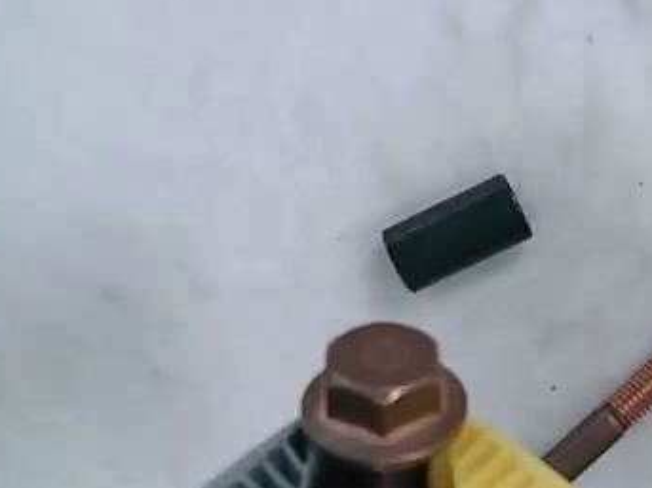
[request] I'm trying to tell which is farther from the camera, the loose black sleeve at (455, 230) or the copper-coloured hex-head bolt at (383, 397).
[reply] the loose black sleeve
[request] Which has the larger distance to the camera, the spot at (384, 333) or the spot at (29, 295)?
[reply] the spot at (29, 295)
[request] Measure the loose black sleeve at (455, 230) to the copper-coloured hex-head bolt at (383, 397), straight line. Measure in cm.
[reply] approx. 11.1 cm
[request] Judging from the image, how far is the spot at (78, 361) from the spot at (29, 295), in cm?
[reply] approx. 2.2 cm
[request] Compute the depth of the spot at (175, 244) in camera coordinates. Measure in cm.
[reply] approx. 23.5 cm
[request] Estimate depth: the spot at (122, 242). Measure in cm.
[reply] approx. 23.7 cm
